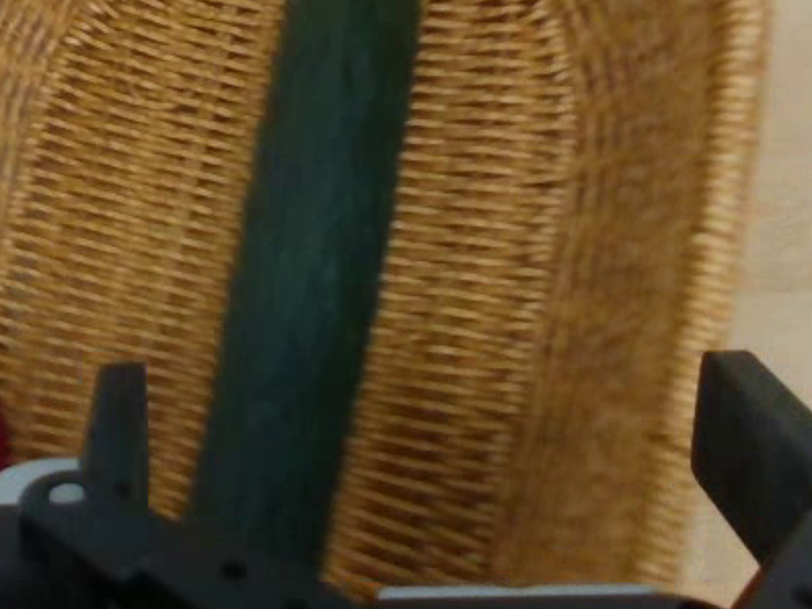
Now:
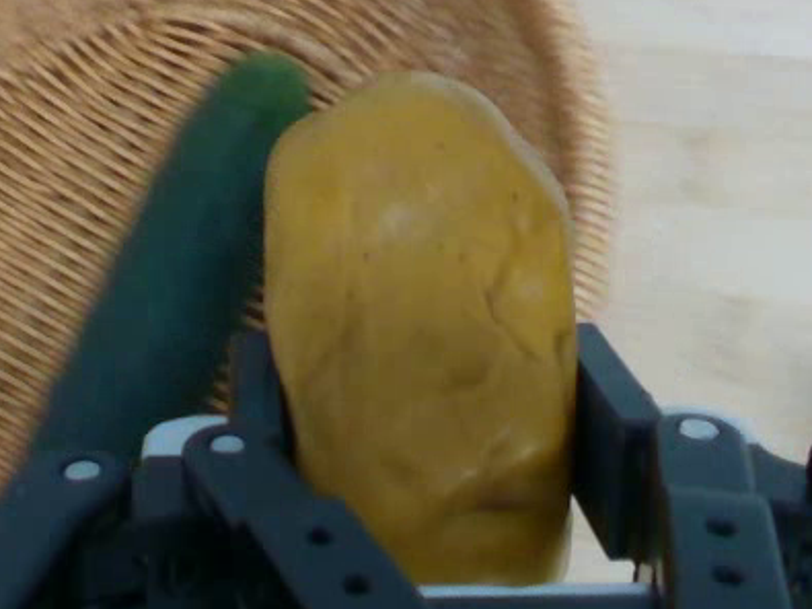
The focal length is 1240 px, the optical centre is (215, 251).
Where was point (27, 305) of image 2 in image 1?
[179, 219]
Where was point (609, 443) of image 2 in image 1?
on the gripper
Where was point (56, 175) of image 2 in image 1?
[174, 89]
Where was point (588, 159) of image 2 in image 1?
out of view
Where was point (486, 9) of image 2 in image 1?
out of view
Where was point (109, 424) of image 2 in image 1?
[299, 294]
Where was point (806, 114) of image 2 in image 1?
out of view
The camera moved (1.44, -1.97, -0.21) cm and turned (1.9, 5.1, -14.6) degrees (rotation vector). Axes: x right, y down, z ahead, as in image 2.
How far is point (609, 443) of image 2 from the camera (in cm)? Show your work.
Same point in image 1: it moves with the camera, so can't triangulate
Depth ≈ 15.5 cm
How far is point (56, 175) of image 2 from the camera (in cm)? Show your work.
Same point in image 1: (174, 89)
Lens distortion: small
With the camera's turn undone = (174, 89) rotated by (-1.9, -5.1, 14.6) degrees = (102, 110)
Parallax in y = 110 − 175 = -65 px
Pixels from centre = 110 − 251 = -141 px
Depth = (focal length × move down − pixels from centre × move ahead) / parallax = (1240 × (-1.97) − (-141) × (-0.21)) / (-65) = (-2442.8 − 29.61) / (-65) = -2472.41 / (-65) = 38.0 cm
